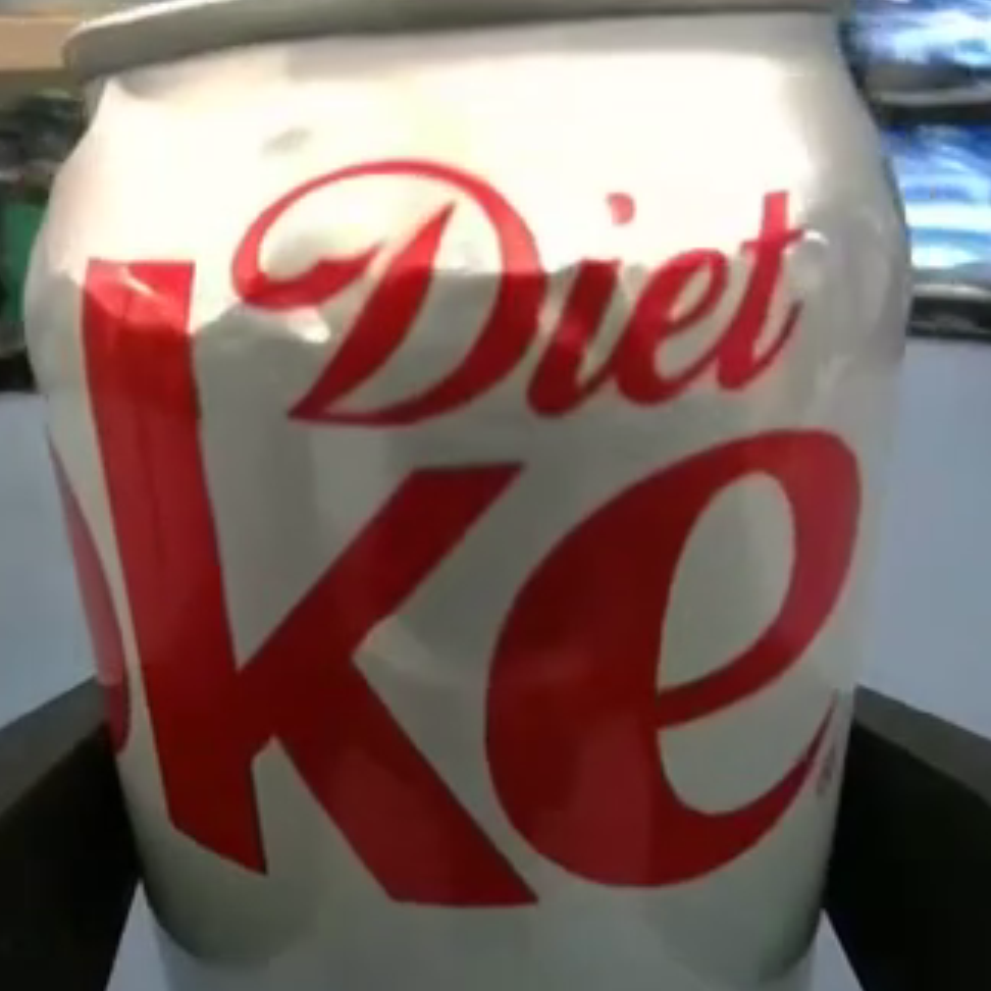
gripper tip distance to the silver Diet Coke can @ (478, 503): 2.0 inches
